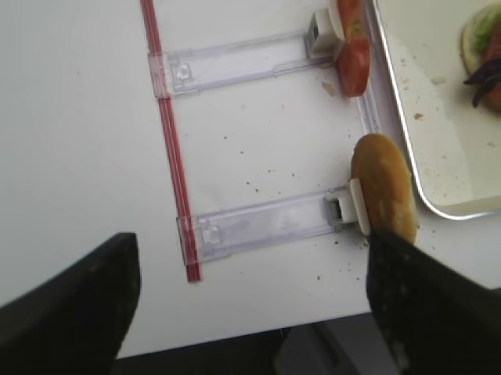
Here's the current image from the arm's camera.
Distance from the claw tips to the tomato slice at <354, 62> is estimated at 20 centimetres.
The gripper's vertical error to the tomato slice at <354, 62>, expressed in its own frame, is 4 centimetres up.
